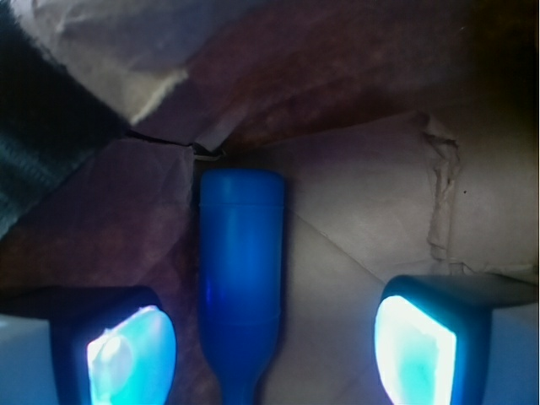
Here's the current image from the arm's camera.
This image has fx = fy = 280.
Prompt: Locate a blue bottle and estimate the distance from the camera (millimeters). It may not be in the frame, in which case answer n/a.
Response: x=241, y=287, 101 millimeters

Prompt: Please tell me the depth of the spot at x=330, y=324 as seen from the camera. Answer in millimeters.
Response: 108 millimeters

